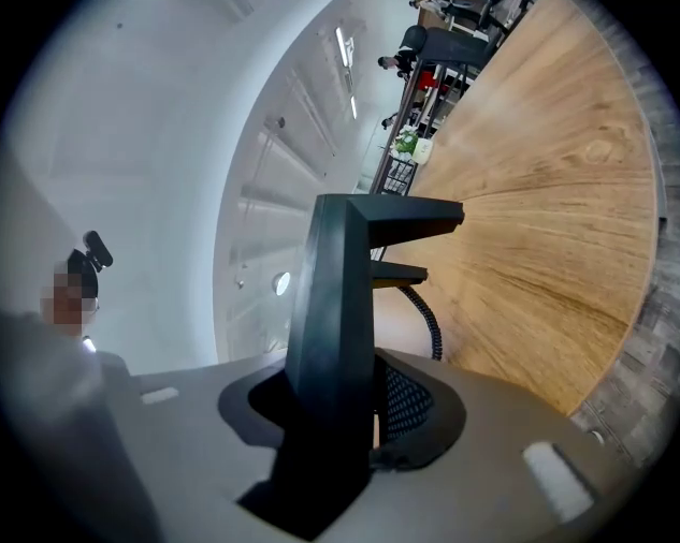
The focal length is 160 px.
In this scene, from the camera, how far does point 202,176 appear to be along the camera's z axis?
42.59 inches

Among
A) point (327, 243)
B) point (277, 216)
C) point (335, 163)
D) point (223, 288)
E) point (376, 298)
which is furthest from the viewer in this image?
point (335, 163)

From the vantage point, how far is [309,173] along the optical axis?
506.1 cm

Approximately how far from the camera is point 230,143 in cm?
99.2

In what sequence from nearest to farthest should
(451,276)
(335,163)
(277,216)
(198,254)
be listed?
(451,276) < (198,254) < (277,216) < (335,163)

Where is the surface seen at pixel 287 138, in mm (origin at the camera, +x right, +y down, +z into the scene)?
(-1306, -3264, 3226)

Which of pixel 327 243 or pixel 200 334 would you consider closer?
pixel 327 243

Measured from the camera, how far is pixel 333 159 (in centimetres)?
568.4

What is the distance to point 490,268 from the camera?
17.6 cm

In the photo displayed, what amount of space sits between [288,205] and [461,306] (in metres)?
5.204

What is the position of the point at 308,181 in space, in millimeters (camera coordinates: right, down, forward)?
(-1104, -3160, 5227)

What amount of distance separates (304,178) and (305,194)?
600mm

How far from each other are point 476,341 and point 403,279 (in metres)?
0.137

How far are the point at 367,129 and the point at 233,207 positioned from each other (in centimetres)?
610.5

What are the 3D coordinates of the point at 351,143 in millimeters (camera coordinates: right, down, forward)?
(441, -4931, 5244)

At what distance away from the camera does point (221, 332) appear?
1.694 m

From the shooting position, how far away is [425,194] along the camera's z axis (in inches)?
22.54

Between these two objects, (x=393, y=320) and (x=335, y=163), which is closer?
(x=393, y=320)

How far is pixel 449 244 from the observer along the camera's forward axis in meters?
0.306

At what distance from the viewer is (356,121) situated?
4.641 meters

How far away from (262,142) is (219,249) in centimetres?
280.5

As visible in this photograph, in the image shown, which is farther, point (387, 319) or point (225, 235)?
point (225, 235)

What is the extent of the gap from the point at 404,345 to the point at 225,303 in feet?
6.441
